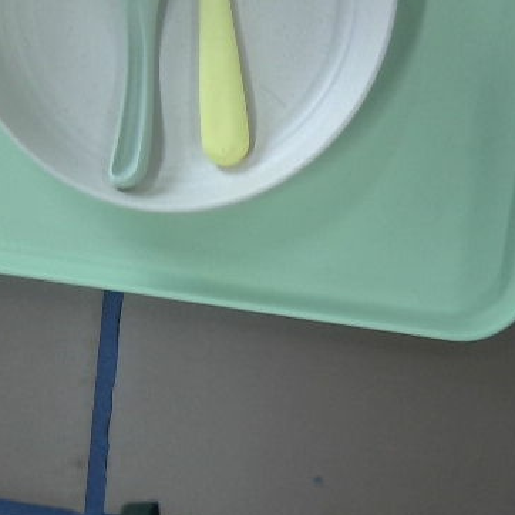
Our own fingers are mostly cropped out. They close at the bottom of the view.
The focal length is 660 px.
| forward gap from the gripper tips along the approach axis to the plate at (x=36, y=6) | 16.6 centimetres |
| left-right and up-down from the tool axis to the plate at (x=36, y=6) | 14.1 centimetres left and 16.8 centimetres up |
